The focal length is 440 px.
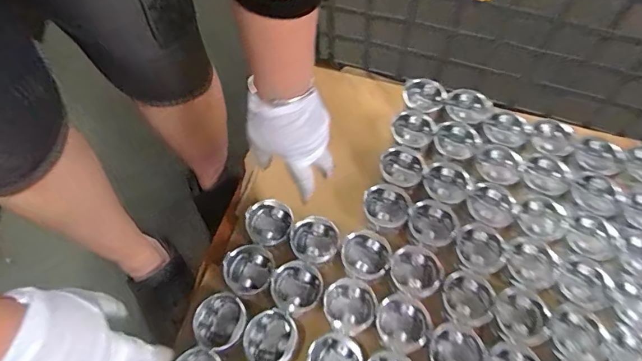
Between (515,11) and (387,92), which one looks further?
(387,92)

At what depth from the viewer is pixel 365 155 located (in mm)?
727

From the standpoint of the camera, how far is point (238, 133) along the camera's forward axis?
95.1 centimetres

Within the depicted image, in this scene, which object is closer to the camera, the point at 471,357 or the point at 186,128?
the point at 471,357

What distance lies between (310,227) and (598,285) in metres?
0.424

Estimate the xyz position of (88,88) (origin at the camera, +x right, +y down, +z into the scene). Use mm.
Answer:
(-435, -175, 829)

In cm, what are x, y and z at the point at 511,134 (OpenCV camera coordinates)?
(31.9, -7.7, 71.3)

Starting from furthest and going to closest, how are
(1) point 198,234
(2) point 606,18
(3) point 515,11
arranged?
(1) point 198,234
(3) point 515,11
(2) point 606,18

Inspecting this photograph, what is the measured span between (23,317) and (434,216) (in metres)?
0.527

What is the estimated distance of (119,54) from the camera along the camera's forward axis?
1.584 feet

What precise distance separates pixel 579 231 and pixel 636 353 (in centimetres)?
17.5

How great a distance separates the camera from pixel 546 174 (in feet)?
2.258

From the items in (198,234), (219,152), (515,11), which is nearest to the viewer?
(515,11)

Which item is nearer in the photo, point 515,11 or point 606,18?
point 606,18

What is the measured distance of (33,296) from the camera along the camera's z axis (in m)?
0.317

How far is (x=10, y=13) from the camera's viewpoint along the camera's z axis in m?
0.473

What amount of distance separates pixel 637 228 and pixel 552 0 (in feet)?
1.192

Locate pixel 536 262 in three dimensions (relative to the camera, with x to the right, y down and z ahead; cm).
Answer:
(32.7, 12.4, 65.8)

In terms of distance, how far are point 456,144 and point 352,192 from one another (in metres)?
0.192

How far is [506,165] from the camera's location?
0.701m

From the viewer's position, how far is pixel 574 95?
699 mm

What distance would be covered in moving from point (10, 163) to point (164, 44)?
21.7 centimetres

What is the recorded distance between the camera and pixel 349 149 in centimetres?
74.2
